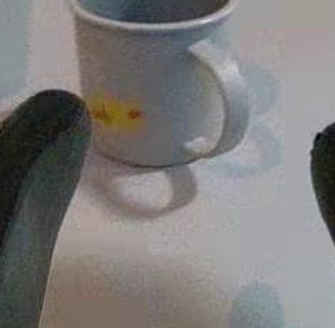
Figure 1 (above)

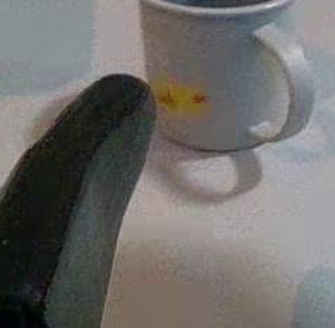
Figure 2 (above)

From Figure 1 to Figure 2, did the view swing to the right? No
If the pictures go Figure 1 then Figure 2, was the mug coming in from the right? No
